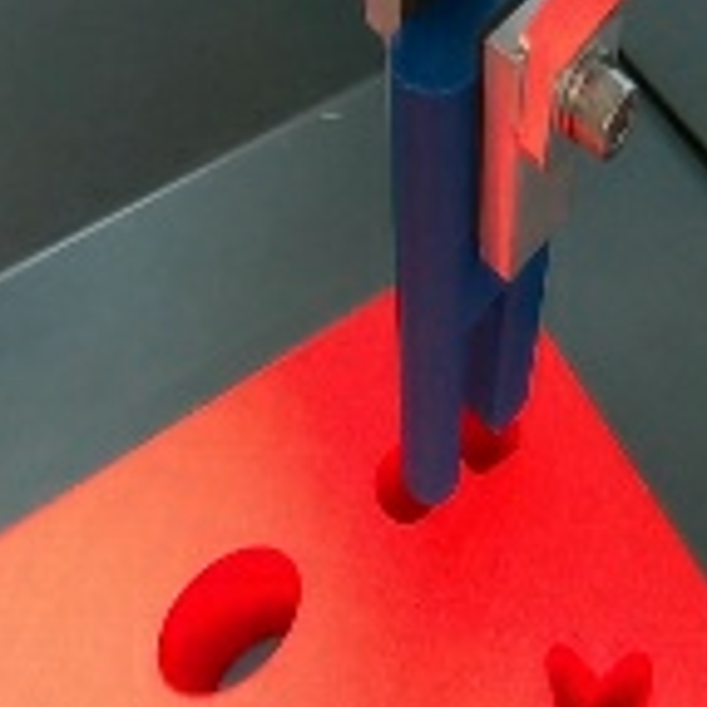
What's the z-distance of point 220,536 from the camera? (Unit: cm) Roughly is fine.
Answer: About 21 cm.
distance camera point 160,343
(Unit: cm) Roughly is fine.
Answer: About 30 cm.
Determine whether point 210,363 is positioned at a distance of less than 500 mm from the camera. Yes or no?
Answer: Yes.
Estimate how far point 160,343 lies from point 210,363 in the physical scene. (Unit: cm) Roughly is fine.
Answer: About 2 cm.
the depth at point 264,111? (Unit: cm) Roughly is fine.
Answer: About 34 cm.
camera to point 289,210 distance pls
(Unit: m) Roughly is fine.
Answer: About 0.33 m.
